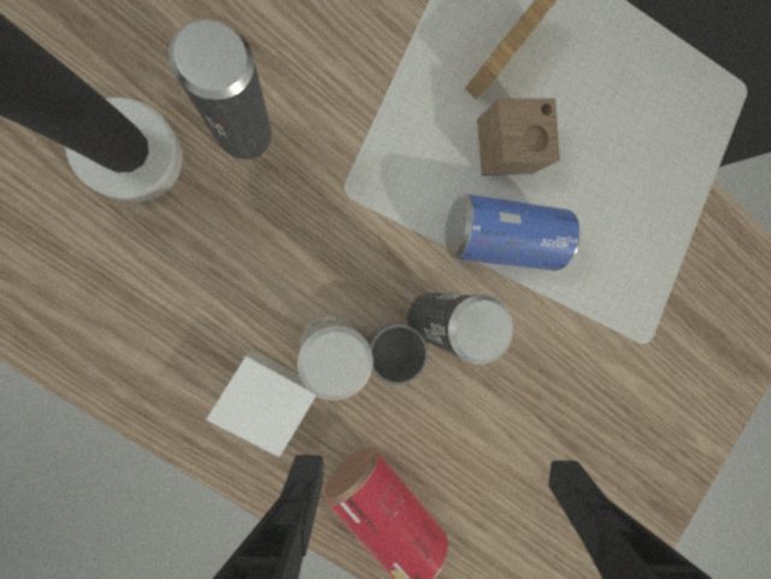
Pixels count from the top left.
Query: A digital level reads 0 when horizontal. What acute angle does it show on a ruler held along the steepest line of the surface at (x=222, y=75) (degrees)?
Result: 0°.
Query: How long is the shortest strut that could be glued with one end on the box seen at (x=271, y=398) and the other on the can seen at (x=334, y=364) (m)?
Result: 0.019 m.
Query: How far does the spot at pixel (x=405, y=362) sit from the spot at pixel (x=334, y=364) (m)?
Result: 0.157 m.
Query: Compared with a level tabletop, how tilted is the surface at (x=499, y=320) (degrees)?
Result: 0°.
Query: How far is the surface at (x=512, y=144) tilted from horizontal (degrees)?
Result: 0°.
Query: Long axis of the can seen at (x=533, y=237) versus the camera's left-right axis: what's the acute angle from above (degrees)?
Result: 6°.
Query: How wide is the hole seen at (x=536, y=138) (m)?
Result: 0.028 m.
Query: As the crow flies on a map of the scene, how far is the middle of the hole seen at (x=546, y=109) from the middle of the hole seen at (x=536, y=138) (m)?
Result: 0.032 m.
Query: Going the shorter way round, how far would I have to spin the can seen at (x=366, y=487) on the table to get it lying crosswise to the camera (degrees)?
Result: 52°.
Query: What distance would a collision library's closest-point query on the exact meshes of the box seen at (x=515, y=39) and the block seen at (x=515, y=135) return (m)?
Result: 0.021 m.
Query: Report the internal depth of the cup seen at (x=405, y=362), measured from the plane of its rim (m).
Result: 0.044 m.
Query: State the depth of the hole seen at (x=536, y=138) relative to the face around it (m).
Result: 0.007 m.
